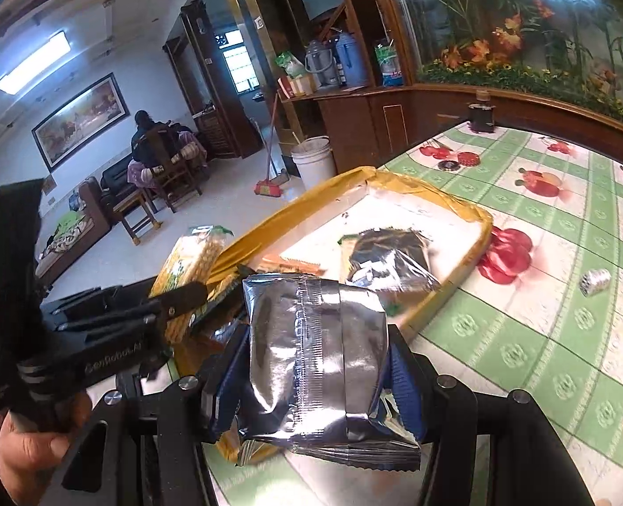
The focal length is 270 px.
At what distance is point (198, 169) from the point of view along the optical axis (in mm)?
3142

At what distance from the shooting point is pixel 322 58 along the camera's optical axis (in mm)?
1340

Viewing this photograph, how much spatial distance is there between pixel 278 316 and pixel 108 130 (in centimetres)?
514.2

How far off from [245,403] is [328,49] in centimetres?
179.4

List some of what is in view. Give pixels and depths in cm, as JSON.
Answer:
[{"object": "bench", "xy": [542, 308], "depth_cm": 16.3}, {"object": "foil bag", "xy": [315, 348], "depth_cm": 9.8}]

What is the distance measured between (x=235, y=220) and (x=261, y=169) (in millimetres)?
1056

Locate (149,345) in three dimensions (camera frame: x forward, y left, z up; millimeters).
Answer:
(111, 80, -45)

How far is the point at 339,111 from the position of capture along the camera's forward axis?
1.466 m

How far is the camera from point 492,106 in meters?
0.420

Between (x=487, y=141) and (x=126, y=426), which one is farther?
(x=487, y=141)

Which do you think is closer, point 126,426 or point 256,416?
point 126,426

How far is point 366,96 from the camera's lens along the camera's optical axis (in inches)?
49.24

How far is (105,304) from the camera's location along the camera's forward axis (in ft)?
0.531

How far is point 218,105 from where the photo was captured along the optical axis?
3.144 m

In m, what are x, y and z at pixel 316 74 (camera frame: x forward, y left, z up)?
(1.422, -0.029, 1.104)

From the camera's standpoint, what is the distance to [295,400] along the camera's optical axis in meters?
0.086

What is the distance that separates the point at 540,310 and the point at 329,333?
0.635 ft

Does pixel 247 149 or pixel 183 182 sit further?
pixel 247 149
